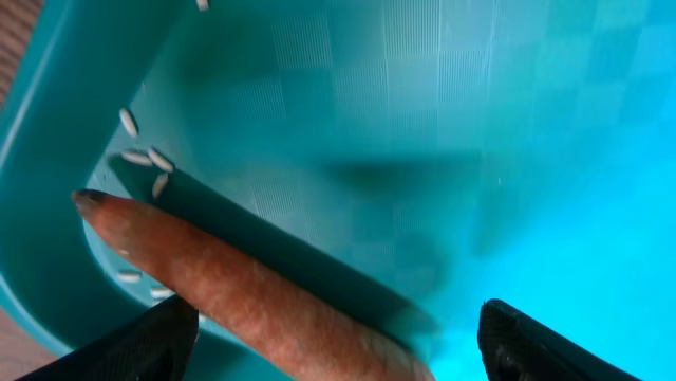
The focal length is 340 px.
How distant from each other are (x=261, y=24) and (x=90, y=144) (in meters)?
0.049

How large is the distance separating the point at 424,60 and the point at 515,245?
6.8 centimetres

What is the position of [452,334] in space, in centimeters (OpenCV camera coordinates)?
(4.2, 5.4, 12.9)

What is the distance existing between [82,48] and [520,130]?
102 millimetres

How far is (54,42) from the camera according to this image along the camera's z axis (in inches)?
2.37

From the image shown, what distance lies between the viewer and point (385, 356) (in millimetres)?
113

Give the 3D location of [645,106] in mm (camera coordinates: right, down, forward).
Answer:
(84, -23, 93)

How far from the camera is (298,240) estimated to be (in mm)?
102

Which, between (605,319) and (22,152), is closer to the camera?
(22,152)

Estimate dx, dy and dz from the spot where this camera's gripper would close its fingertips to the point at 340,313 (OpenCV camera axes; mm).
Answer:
(1, 7, 18)

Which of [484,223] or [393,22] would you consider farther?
[484,223]

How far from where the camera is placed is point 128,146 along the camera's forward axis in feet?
0.273

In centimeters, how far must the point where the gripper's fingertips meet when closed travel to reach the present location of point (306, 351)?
1.5

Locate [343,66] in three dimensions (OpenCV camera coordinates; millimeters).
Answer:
(1, -29, 80)

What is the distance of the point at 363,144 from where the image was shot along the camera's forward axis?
0.294 feet

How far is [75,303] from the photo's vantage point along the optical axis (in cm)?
9.4

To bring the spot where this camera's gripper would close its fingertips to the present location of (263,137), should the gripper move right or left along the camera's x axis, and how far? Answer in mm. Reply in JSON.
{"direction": "left", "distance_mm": 18}

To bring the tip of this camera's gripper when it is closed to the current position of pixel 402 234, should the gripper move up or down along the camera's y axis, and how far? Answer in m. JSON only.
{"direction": "up", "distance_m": 0.021}

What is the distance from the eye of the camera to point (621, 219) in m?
0.111

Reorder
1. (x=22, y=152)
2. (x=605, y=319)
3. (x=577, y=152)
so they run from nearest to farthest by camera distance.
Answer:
(x=22, y=152)
(x=577, y=152)
(x=605, y=319)

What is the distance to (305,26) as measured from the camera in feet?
0.248

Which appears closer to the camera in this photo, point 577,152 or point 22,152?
point 22,152

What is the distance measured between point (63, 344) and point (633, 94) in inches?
6.58

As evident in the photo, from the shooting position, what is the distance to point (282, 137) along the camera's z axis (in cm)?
8.7

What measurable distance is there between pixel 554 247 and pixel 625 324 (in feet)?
0.201

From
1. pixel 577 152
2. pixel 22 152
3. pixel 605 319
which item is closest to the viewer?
pixel 22 152

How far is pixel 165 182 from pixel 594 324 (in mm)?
163
